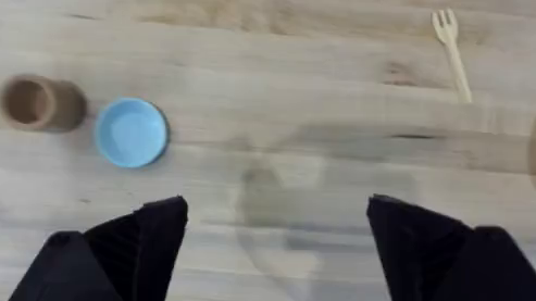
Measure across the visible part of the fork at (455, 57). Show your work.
Real span ≈ 11.3 cm
Endpoints: (440, 10), (471, 103)
Span in the image = √((471 - 440)² + (103 - 10)²) = 98 px
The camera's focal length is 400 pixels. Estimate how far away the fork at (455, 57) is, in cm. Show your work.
Depth = focal length · real span / span in the image = 400 · 11.3 / 98 = 46.1 cm
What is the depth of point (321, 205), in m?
0.469
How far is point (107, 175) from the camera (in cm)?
46.1
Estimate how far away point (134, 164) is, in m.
0.449
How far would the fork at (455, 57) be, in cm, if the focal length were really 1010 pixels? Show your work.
Depth = focal length · real span / span in the image = 1010 · 11.3 / 98 = 116.5 cm
